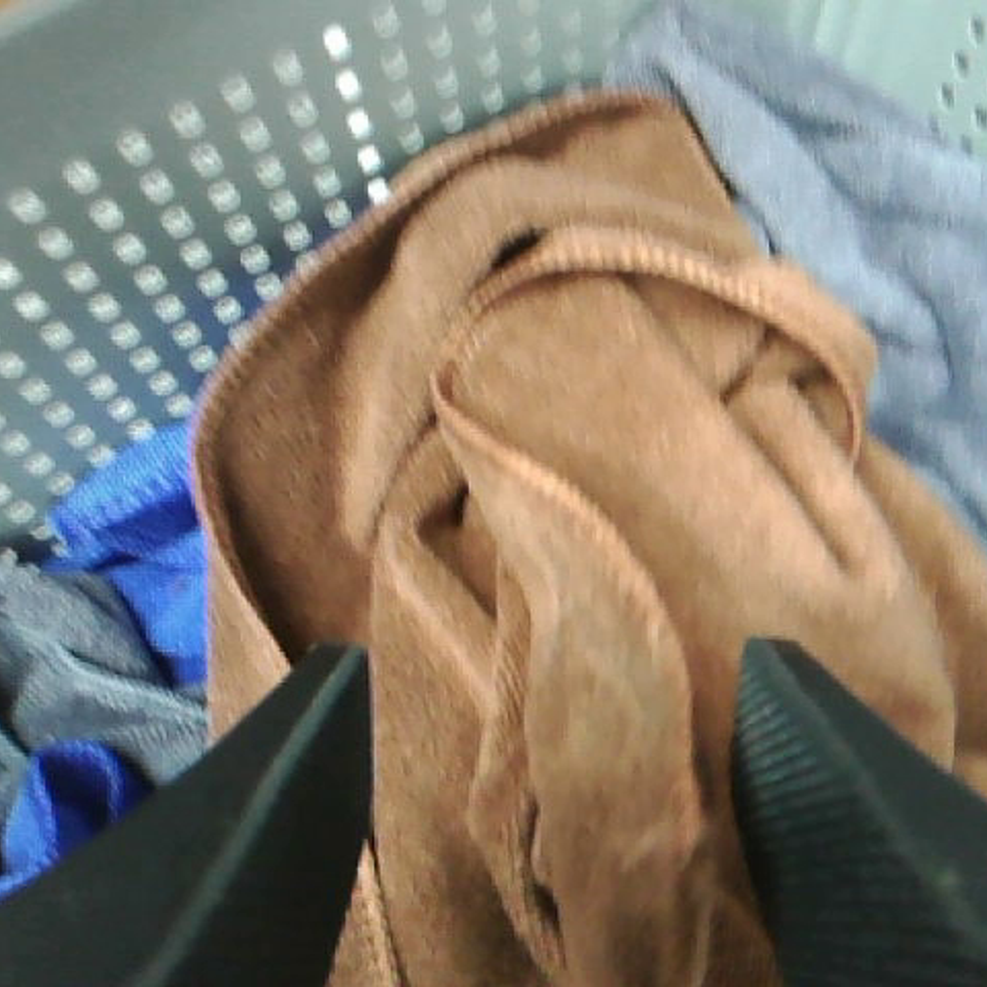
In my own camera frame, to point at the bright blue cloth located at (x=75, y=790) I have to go down.
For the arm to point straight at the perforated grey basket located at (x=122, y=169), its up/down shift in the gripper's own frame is 5.4 centimeters up.
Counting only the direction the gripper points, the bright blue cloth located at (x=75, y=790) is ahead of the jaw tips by 6.2 centimeters.
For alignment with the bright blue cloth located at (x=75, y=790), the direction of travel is left.
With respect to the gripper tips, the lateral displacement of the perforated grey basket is 7.5 centimeters to the left.
